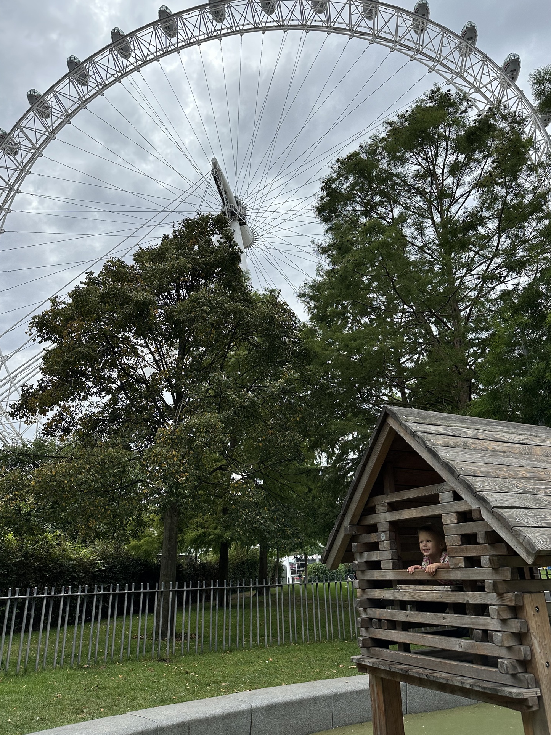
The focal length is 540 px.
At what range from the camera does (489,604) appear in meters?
3.87

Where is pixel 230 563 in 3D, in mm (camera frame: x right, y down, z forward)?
(-2111, 9210, 25424)

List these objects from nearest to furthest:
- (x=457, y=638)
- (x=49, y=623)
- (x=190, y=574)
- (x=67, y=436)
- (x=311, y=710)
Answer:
(x=457, y=638) → (x=311, y=710) → (x=49, y=623) → (x=67, y=436) → (x=190, y=574)

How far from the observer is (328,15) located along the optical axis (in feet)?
72.3

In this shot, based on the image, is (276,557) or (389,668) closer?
(389,668)

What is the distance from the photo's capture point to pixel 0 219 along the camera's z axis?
2344 cm

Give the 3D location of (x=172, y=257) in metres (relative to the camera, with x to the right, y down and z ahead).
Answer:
(-2.73, -2.94, 14.45)

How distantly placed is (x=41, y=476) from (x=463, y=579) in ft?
30.9

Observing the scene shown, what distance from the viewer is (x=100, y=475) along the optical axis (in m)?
11.2

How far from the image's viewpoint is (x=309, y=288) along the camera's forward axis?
15.6 meters

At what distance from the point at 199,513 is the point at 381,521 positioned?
11892 mm

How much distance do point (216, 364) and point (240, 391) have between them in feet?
3.72

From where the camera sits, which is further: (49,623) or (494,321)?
(494,321)

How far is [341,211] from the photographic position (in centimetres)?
1561

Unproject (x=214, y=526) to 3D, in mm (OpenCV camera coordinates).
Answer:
(-1937, 5001, 17098)

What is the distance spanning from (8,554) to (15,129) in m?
18.0

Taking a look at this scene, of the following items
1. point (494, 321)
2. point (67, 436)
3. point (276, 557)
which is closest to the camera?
point (494, 321)

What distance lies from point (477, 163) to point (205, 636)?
13.7 metres

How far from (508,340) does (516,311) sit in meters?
0.69

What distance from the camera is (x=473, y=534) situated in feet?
14.9

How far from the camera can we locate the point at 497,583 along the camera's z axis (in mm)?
3774

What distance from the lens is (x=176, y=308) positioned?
13.2 m

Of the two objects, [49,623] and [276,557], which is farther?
[276,557]
